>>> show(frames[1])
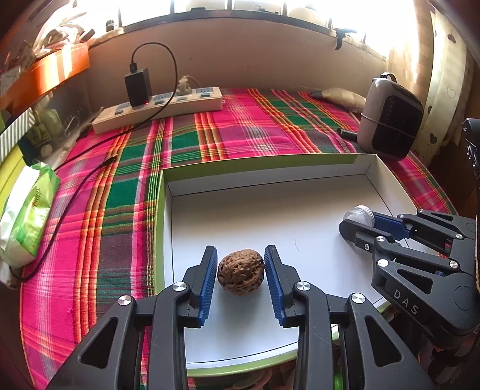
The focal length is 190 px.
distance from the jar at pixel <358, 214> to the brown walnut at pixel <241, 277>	11.2 centimeters.
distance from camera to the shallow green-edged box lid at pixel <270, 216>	15.9 centimeters.
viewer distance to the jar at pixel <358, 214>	13.5 centimeters.
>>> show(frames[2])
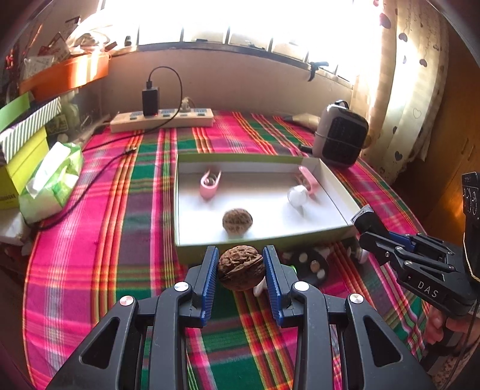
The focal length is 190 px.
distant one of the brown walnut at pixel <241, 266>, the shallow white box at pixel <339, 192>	The shallow white box.
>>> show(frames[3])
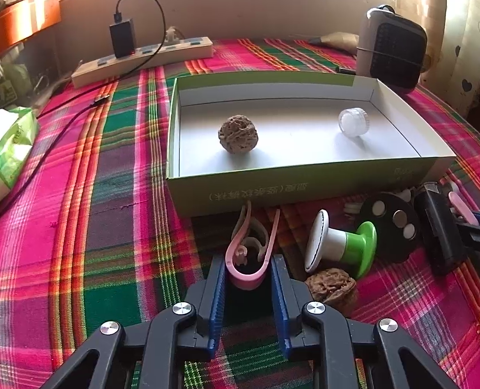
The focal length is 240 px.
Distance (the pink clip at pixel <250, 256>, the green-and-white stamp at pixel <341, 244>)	4.9 centimeters.
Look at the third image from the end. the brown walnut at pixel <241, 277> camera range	10.0 centimeters.
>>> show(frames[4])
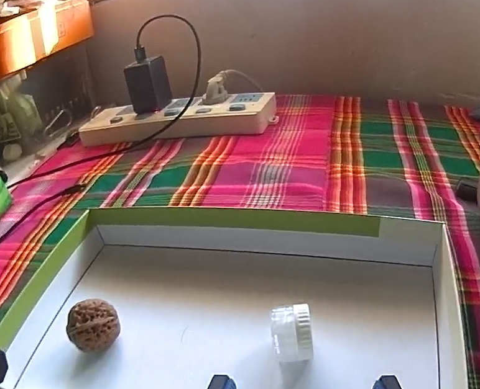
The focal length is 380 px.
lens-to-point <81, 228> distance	26.3 centimeters.
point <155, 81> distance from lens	45.6 centimeters.
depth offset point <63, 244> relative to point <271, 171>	-9.5 centimeters.
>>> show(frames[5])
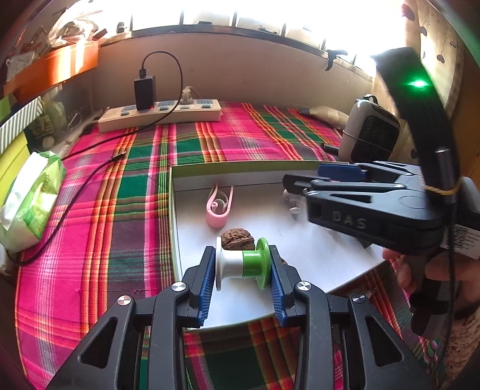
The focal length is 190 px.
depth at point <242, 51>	36.8 centimeters.
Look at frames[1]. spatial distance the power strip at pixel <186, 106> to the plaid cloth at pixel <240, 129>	11.4 centimeters.
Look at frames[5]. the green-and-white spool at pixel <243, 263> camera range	10.0 centimeters.
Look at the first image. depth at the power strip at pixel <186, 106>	27.6 centimeters.
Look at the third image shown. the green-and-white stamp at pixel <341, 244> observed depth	11.0 centimeters.
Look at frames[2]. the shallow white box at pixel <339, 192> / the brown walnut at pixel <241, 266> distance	23.0 centimeters.
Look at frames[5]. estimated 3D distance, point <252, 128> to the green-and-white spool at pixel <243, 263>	30.1 centimeters.
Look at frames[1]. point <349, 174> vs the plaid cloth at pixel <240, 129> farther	The plaid cloth at pixel <240, 129>.
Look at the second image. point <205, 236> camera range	19.5 centimeters.
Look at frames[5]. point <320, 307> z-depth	6.1 centimeters.
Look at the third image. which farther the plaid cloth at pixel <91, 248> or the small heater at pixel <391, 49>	The small heater.
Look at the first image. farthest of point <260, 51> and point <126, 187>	Point <260, 51>.
